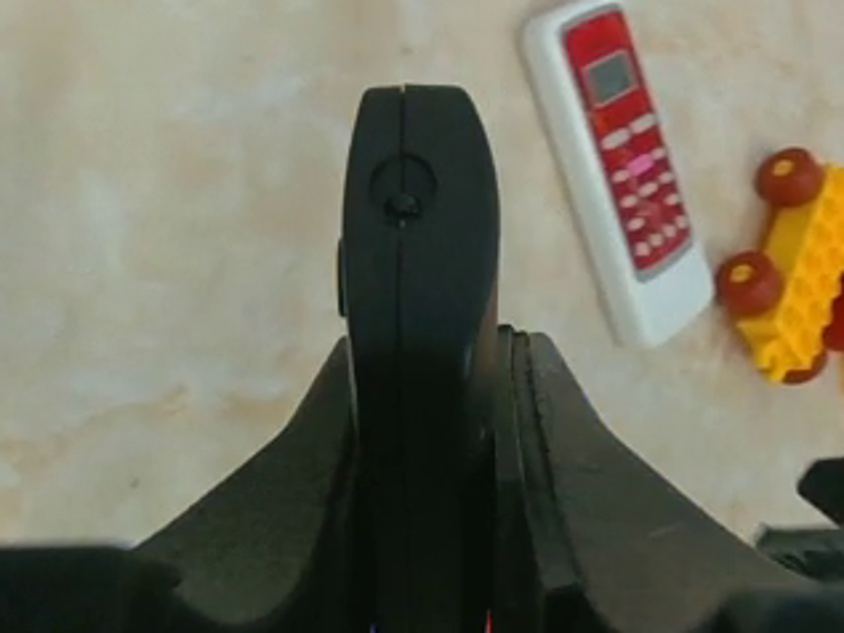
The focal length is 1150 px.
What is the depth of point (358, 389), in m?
0.103
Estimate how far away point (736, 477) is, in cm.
49.3
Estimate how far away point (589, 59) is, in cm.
42.6
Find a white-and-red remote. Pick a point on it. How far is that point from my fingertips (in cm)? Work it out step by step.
Where the fingertips would meet: at (453, 360), depth ~ 14.9 cm
White-and-red remote: at (595, 97), depth ~ 42.6 cm
Forward = object depth - fingertip depth = 42.6 - 14.9 = 27.7 cm
Right of the fingertips ~ 5.2 cm
Down from the fingertips ~ -6.1 cm
Straight-line distance = sqrt(forward**2 + right**2 + down**2) = sqrt(27.7**2 + 5.2**2 + (-6.1)**2) = 28.8 cm
